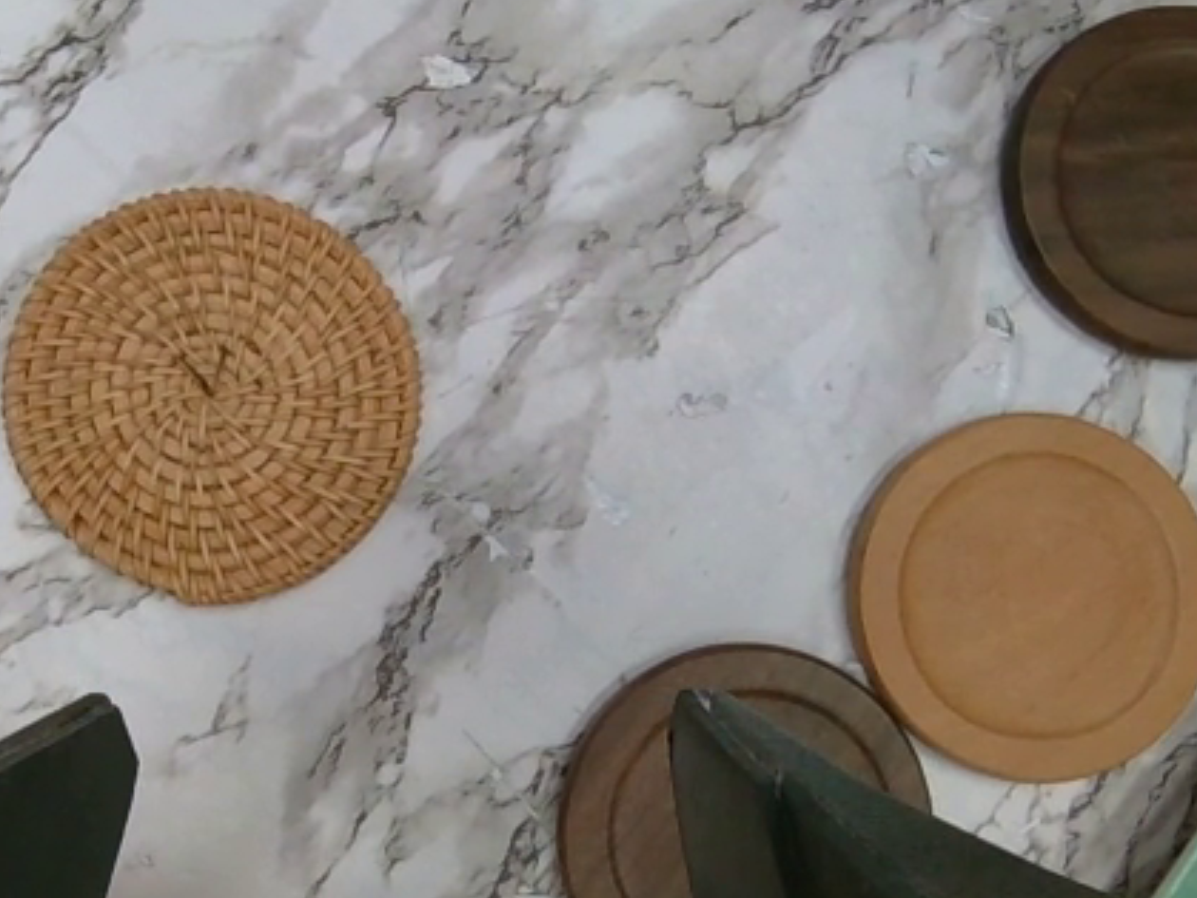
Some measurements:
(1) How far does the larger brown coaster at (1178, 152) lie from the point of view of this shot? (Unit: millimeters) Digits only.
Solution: 277
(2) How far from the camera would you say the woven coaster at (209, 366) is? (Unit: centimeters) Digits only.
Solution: 26.5
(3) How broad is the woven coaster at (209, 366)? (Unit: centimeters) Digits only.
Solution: 9.9
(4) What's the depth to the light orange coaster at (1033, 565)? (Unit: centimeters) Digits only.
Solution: 27.1
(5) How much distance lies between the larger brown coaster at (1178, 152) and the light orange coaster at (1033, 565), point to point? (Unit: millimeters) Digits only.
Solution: 112
